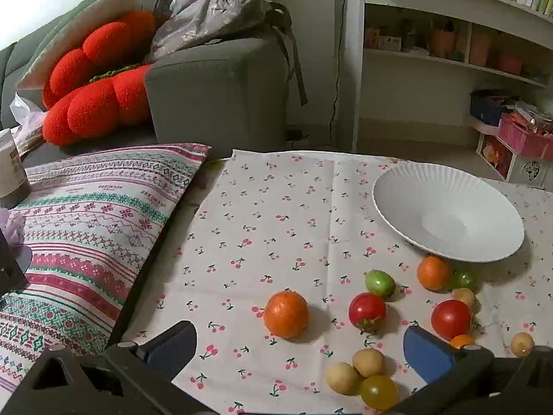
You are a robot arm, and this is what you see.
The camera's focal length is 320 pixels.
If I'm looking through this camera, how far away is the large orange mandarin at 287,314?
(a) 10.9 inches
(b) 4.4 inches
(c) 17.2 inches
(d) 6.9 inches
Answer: (a)
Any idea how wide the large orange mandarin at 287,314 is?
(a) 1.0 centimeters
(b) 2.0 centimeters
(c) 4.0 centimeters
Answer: (c)
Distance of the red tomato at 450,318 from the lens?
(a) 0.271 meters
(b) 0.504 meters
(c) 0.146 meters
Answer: (a)
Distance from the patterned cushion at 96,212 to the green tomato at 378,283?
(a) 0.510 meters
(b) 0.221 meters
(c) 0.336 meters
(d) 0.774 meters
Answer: (c)
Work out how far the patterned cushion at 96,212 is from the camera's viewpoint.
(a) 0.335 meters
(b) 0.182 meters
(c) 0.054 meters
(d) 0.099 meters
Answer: (a)
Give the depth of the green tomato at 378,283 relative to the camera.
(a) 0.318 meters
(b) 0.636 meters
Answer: (a)
